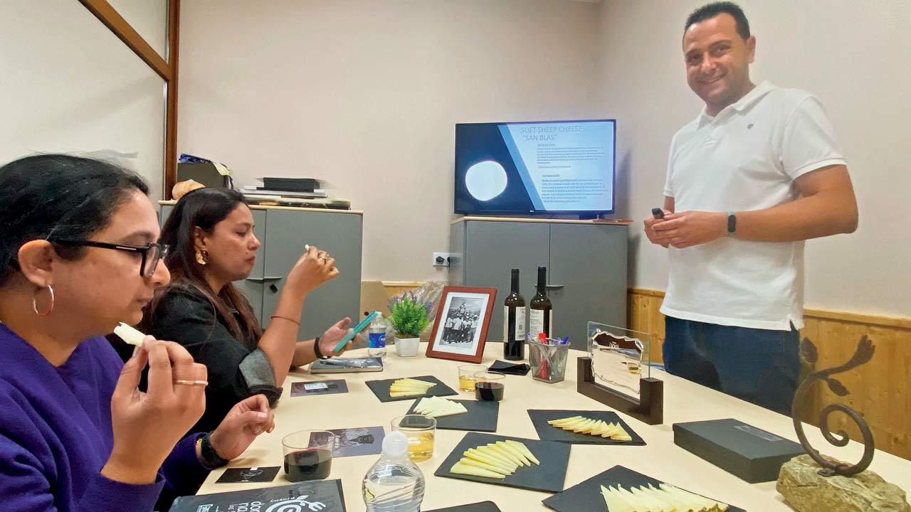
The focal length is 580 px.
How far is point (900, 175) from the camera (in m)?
1.615
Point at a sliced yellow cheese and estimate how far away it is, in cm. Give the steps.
Location: (592, 427)
Endpoints: (547, 422), (631, 436)
Size in the image = √((631 − 547)² + (436 − 422)²) = 85 px
Physical size ≈ 16.5 cm
Distance from the camera = focal length × physical size / size in the image = 580 × 16.5 / 85 = 112.6 cm
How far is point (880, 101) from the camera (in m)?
1.671
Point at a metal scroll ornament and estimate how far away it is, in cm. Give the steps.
Location: (831, 408)
Endpoints: (807, 339), (838, 473)
Size in the image = √((838 − 807)² + (473 − 339)²) = 138 px
Physical size ≈ 20.7 cm
Distance from the camera = focal length × physical size / size in the image = 580 × 20.7 / 138 = 87.0 cm
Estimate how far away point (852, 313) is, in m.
1.735
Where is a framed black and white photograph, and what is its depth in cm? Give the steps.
Location: (462, 323)
Endpoints: (448, 358), (477, 288)
Size in the image = √((477 − 448)² + (358 − 288)²) = 76 px
Physical size ≈ 23.4 cm
Distance from the camera = focal length × physical size / size in the image = 580 × 23.4 / 76 = 178.6 cm
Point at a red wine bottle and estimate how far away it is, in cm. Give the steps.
Location: (514, 323)
Endpoints: (513, 360), (514, 269)
Size in the image = √((514 − 513)² + (360 − 269)²) = 91 px
Physical size ≈ 27.5 cm
Distance from the camera = focal length × physical size / size in the image = 580 × 27.5 / 91 = 175.3 cm
